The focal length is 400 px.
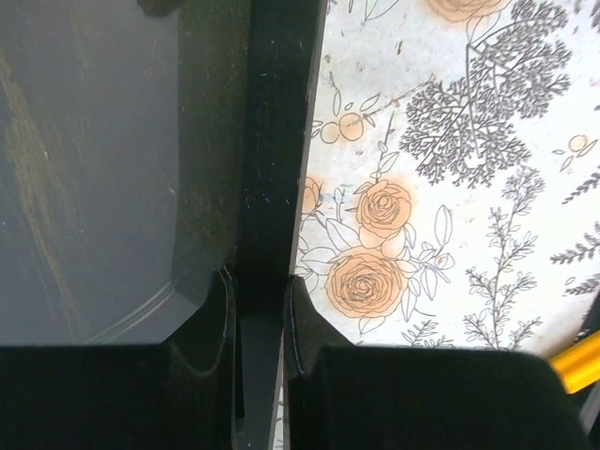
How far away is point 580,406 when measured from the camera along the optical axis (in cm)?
23.4

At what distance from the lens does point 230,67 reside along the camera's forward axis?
173 millimetres

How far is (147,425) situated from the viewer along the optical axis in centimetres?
2.9

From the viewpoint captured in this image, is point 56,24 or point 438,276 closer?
point 56,24

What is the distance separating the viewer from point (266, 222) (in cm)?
13.5

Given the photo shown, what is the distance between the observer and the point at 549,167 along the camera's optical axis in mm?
193

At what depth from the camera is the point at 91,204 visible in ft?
0.627

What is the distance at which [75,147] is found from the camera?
18.3 cm

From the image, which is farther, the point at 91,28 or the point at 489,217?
the point at 489,217

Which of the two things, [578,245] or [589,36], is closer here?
[589,36]

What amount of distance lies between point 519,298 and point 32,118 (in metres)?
0.254

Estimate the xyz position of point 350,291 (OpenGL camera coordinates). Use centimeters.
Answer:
(2.6, -3.5, -21.3)

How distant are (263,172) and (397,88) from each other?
0.088 meters

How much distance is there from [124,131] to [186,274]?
75mm

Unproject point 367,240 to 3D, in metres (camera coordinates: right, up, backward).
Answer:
(0.034, -0.008, -0.205)

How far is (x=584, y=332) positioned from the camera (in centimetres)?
21.7

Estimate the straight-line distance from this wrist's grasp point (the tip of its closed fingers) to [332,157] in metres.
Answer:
0.075

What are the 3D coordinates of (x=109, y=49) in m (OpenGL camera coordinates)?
(-0.083, 0.077, -0.170)

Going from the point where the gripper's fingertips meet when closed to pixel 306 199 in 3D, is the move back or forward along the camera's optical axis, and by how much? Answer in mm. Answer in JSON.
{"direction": "forward", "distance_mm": 51}

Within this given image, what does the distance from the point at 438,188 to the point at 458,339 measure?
3.30 inches

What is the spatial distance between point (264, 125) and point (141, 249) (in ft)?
0.352

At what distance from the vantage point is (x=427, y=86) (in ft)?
0.605

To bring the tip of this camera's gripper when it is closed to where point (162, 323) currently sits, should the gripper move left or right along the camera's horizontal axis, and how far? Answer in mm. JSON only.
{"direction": "left", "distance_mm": 61}

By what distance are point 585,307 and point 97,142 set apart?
255 mm

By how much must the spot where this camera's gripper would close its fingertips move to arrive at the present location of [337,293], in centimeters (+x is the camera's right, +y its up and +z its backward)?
(3.2, -1.6, -6.5)
